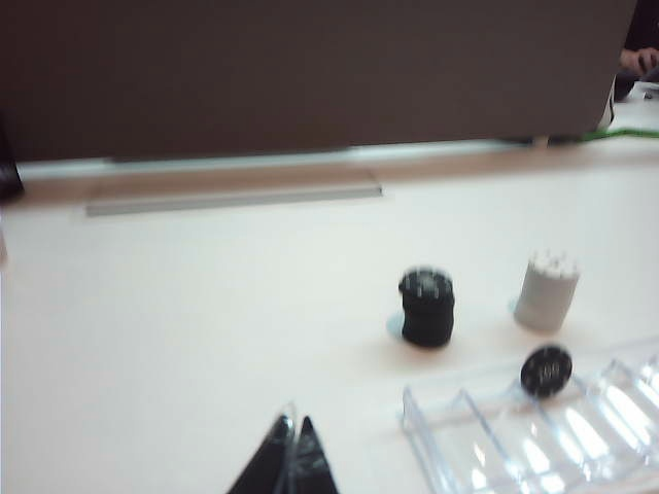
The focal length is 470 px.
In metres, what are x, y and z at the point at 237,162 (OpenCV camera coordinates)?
(-0.159, -0.135, 0.735)

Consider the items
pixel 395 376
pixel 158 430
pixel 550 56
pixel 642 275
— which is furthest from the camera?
pixel 550 56

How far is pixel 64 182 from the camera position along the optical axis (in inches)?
25.73

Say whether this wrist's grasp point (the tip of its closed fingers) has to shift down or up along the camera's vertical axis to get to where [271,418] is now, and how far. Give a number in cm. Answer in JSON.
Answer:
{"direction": "down", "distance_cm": 7.4}

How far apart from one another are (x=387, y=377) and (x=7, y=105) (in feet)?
1.967

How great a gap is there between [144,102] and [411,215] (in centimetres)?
38.9

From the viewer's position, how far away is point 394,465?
0.278 m

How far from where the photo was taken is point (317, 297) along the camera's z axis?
0.423 meters

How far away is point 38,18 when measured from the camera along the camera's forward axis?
55.7cm

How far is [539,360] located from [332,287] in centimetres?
19.3

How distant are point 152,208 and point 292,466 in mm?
556

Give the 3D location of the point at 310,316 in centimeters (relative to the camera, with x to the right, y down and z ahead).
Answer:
(-2.4, 5.9, 40.1)

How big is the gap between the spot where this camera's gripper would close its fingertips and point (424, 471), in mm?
211

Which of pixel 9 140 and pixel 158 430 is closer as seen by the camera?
pixel 158 430

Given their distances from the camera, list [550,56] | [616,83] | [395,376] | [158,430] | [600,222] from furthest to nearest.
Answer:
[616,83] > [550,56] > [600,222] > [395,376] > [158,430]

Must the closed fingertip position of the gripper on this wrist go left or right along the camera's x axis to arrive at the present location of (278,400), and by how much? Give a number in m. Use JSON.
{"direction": "left", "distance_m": 0.032}

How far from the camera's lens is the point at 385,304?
0.417 m

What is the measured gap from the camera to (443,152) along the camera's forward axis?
786 mm

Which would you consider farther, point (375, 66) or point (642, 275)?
point (375, 66)

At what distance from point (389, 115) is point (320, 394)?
0.499m

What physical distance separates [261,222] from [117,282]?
173mm

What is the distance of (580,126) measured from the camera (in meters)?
0.786

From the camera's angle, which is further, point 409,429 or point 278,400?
point 278,400

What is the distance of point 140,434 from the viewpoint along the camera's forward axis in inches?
11.65

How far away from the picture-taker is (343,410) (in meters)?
0.314

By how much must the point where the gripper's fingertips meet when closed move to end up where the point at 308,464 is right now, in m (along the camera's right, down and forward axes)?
(0.004, -0.001, -0.014)

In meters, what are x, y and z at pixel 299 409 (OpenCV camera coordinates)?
(-0.026, 0.108, 0.314)
